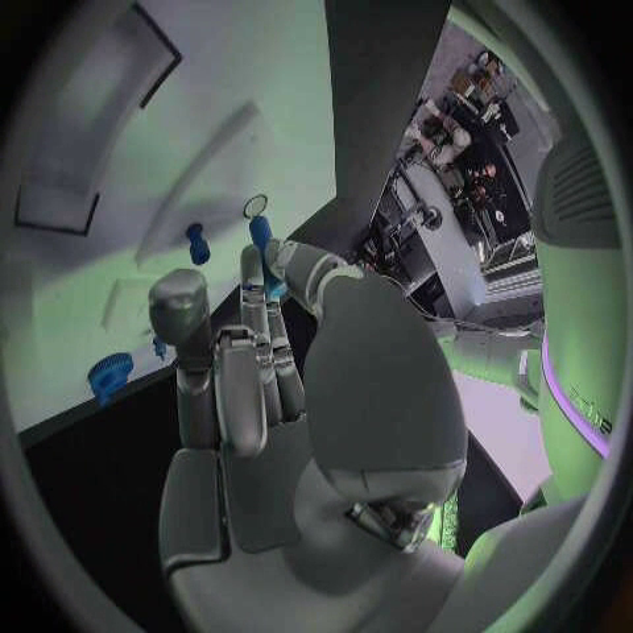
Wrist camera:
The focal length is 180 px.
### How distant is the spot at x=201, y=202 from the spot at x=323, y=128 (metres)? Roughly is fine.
Around 0.10 metres

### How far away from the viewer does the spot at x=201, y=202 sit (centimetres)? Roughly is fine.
Around 9 centimetres

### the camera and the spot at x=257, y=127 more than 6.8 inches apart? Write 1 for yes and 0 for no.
0

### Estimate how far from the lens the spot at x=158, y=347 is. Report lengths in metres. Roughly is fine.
Around 0.15 metres

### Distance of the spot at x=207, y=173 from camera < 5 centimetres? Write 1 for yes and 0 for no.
0

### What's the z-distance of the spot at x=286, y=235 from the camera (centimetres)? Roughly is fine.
Around 22 centimetres

